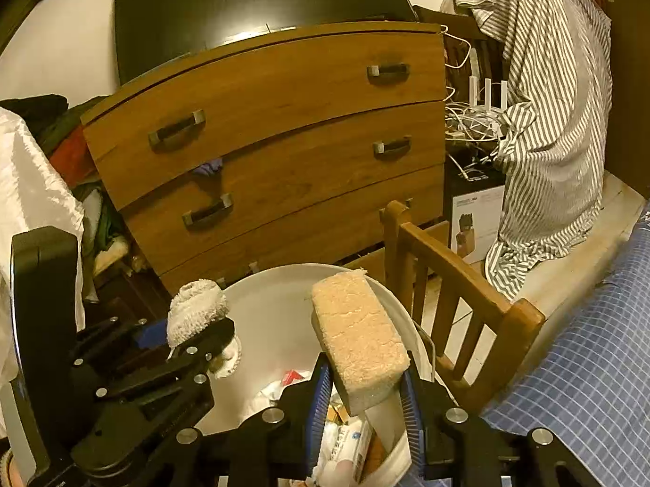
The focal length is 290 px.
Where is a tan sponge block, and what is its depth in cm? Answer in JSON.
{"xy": [357, 340], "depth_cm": 10.7}
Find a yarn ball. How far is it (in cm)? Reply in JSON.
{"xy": [195, 310], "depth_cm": 16.1}
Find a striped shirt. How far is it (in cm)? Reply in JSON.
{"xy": [548, 107], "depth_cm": 75.1}
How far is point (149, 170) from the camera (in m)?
0.375
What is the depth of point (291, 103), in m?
0.449
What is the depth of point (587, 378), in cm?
20.0
